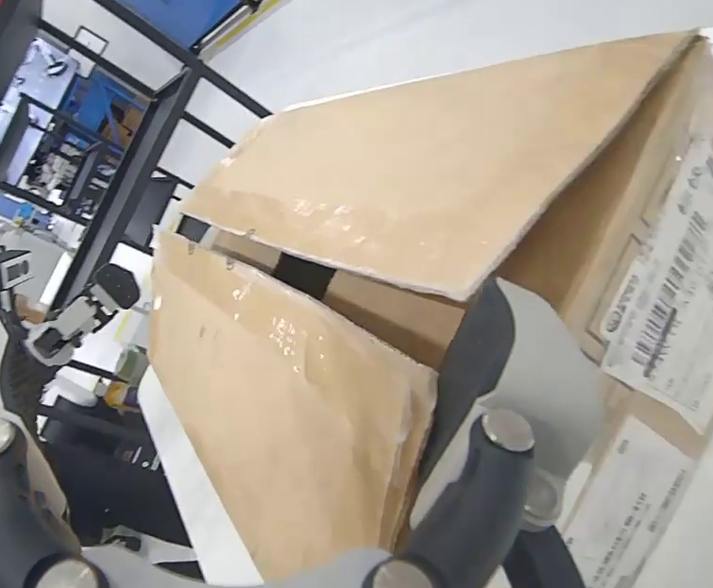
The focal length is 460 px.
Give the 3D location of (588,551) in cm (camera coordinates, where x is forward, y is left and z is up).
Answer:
(20.3, -8.9, -10.1)

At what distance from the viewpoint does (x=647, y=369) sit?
0.610 feet

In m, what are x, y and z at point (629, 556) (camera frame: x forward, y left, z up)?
(0.232, -0.120, -0.117)

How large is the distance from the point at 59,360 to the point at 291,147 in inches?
14.17

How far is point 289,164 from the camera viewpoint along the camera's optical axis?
25.9 centimetres

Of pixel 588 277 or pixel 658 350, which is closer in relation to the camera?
pixel 588 277

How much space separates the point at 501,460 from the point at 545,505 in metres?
0.017

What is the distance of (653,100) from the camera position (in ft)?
0.507

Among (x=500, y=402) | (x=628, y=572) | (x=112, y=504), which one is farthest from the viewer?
(x=112, y=504)

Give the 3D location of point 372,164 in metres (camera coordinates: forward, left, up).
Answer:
(0.201, -0.006, 0.054)

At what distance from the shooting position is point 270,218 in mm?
226

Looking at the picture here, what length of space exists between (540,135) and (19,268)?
51.7cm

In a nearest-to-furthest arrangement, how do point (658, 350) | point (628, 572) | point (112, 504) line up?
point (658, 350) < point (628, 572) < point (112, 504)

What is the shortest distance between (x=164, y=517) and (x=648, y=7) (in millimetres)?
1572

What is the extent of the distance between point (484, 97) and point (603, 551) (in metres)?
0.191

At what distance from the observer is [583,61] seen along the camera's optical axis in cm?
17.0

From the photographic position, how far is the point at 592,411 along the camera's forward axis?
3.45 inches

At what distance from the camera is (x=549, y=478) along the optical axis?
8.8 cm

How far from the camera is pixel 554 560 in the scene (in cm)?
8.9

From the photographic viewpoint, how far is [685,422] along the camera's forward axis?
221 millimetres

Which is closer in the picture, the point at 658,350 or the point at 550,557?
the point at 550,557

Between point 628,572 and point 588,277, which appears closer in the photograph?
point 588,277

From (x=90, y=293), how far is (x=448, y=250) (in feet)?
1.538
